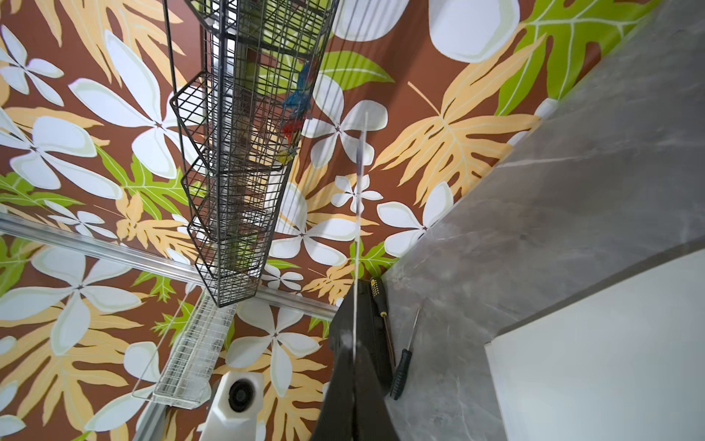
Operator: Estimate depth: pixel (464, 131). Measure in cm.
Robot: Its depth is about 36.3 centimetres.
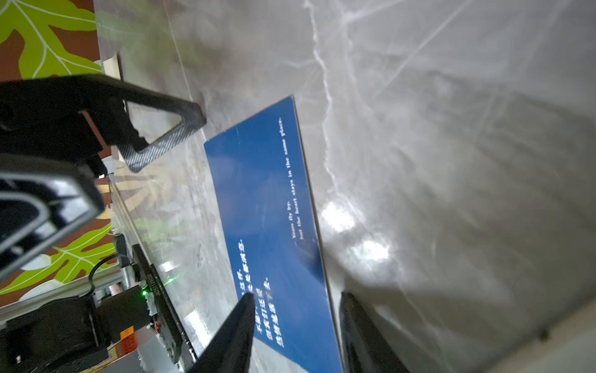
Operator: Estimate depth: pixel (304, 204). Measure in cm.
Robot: Its depth is about 10.3 centimetres.
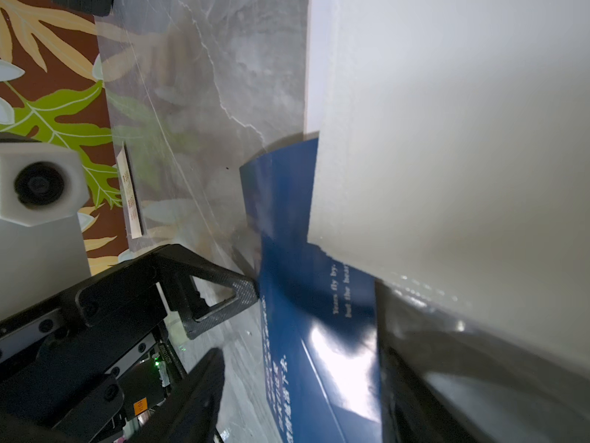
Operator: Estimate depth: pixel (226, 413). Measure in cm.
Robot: Its depth is about 24.9 centimetres.
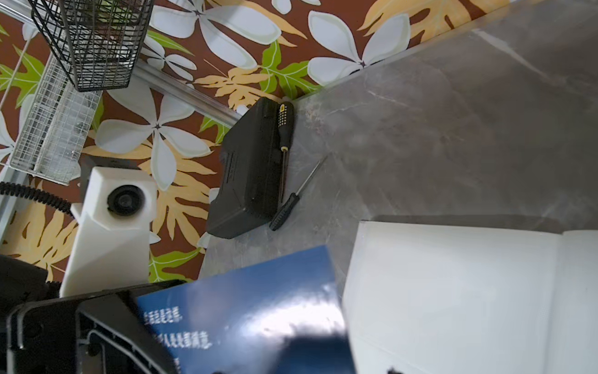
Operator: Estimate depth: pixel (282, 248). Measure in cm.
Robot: Its depth is about 50.5 centimetres.
